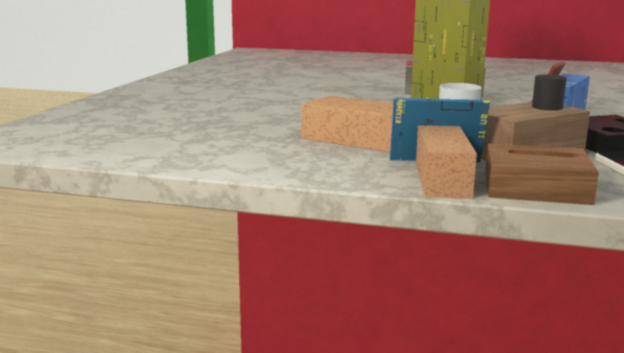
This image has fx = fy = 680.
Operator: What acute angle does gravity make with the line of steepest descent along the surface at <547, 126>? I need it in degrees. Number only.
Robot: 0
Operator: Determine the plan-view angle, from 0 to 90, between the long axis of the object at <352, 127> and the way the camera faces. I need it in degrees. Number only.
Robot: 59
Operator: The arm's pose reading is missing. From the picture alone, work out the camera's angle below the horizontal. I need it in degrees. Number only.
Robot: 18
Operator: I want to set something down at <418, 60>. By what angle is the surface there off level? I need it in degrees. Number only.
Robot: 90
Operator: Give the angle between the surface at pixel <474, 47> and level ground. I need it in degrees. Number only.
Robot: 90
